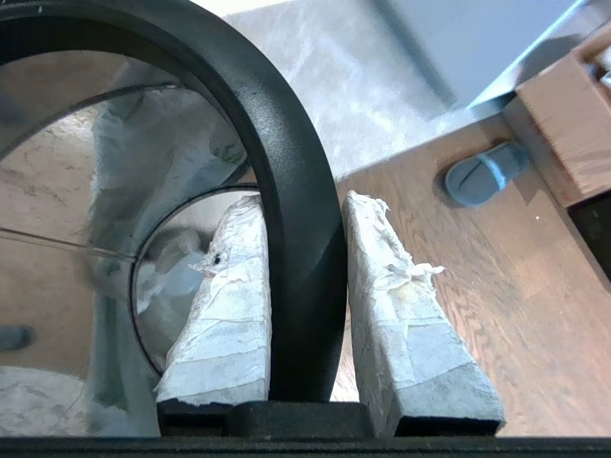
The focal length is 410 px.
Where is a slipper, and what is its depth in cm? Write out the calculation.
Pixel: (485, 182)
Opposite edges: (477, 154), (495, 194)
Size in the image = √((495 - 477)² + (194 - 154)²) = 44 px
Physical size ≈ 10.2 cm
Distance from the camera = focal length · physical size / size in the image = 410 · 10.2 / 44 = 95.0 cm
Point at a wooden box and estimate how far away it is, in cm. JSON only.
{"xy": [580, 127], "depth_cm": 91.6}
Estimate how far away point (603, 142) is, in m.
0.886
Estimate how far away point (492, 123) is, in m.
1.067
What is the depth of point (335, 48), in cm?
108.2
